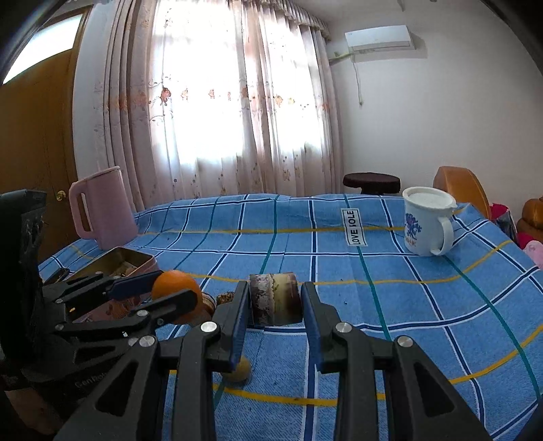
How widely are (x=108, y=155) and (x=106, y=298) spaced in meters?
1.064

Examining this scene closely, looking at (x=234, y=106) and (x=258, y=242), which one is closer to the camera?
(x=258, y=242)

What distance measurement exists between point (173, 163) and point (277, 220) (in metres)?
0.957

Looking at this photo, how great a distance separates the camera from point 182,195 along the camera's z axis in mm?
1157

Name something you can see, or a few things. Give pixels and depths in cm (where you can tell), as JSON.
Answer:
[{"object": "pink kettle", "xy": [101, 210], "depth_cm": 41.1}, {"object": "small yellow fruit", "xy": [239, 370]}, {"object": "white enamel mug", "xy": [428, 221], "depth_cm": 25.3}, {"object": "tin", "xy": [125, 263], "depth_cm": 34.1}]

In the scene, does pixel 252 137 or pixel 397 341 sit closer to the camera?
pixel 397 341

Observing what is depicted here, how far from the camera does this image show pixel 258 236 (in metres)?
0.411

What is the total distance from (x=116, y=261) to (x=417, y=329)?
498 mm

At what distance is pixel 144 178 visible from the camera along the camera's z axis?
98.5 cm

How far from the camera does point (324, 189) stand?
217.8cm

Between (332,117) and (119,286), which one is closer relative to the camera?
(119,286)

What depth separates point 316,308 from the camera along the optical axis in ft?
0.292

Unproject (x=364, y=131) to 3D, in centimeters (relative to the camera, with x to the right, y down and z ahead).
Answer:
(107.0, -121.0, 208.2)

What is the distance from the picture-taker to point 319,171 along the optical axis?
6.865ft

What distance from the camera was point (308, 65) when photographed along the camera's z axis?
1655 mm

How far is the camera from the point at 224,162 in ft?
4.428

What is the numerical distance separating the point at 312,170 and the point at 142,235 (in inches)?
73.05

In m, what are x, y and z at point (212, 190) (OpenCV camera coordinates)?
(-0.408, -0.286, 1.338)
